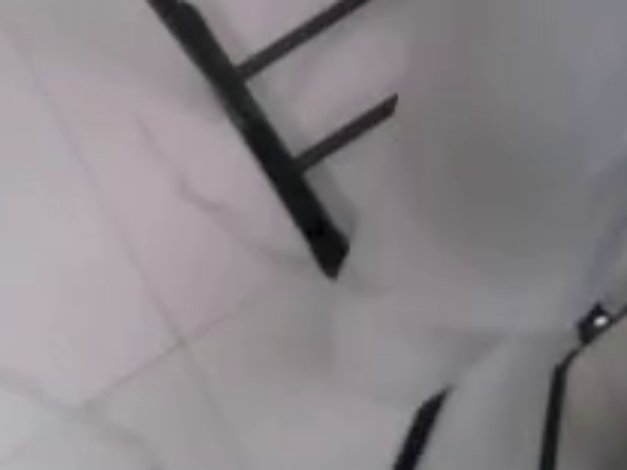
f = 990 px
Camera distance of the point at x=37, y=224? 1185 mm
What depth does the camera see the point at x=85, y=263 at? 1161 mm
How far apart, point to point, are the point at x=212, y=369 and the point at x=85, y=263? 205 mm
